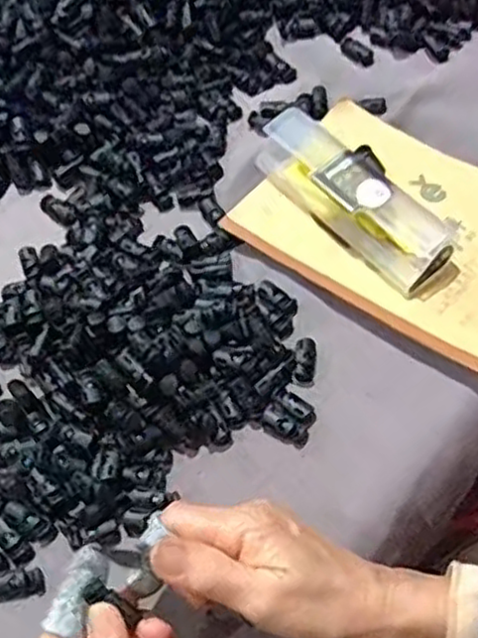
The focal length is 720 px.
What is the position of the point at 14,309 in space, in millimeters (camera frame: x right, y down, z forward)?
(-144, -4, 482)

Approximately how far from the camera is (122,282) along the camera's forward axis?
0.48 meters

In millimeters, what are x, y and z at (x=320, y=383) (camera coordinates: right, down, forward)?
(51, 41, 446)

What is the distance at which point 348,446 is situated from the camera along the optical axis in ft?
1.40

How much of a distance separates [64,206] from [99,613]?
1.026ft

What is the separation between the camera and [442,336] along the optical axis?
0.44 m

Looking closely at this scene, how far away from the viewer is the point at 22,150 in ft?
1.84

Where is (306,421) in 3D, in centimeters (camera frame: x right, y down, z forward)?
(4.1, 6.2, 42.8)

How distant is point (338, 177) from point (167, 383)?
0.571 ft

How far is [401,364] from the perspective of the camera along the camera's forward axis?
44.9cm

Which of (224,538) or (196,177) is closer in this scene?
(224,538)

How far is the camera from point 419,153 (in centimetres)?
52.8

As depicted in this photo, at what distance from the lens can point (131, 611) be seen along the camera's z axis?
33.0 cm

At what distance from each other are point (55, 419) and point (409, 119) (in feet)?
1.09

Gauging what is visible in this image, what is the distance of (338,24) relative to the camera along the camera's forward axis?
598 millimetres

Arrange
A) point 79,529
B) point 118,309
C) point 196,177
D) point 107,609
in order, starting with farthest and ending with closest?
point 196,177 → point 118,309 → point 79,529 → point 107,609

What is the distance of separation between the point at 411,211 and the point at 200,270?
0.14 meters

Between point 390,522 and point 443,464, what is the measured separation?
5.0 centimetres

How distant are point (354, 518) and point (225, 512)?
0.318 feet

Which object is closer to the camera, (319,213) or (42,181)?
(319,213)

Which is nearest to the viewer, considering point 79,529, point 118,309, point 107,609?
point 107,609

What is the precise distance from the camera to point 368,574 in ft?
1.08

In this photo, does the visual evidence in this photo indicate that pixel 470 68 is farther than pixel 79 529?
Yes
